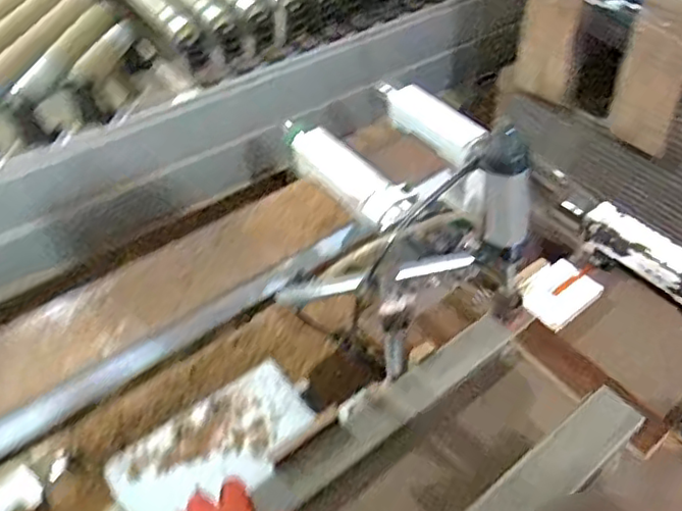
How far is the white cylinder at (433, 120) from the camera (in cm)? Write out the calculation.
Endpoints: (380, 87), (471, 149)
True size ≈ 20.1 cm
Size in pixels = sqrt((471 - 380)^2 + (149 - 87)^2) = 110 px
Focal length ≈ 650 px
Depth = focal length * true size / size in pixels = 650 * 20.1 / 110 = 118.8 cm
